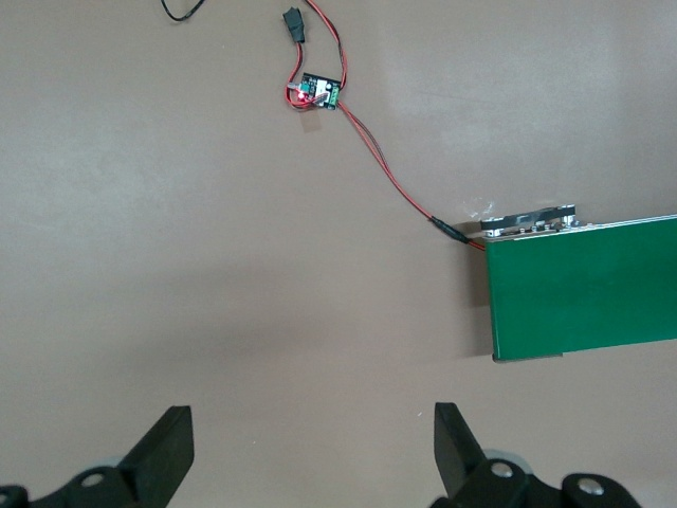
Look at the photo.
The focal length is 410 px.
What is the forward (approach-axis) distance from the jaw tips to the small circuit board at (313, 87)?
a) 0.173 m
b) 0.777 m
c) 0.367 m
c
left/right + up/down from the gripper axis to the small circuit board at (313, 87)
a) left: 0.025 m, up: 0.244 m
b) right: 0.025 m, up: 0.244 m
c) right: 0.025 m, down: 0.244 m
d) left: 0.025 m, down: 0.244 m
a
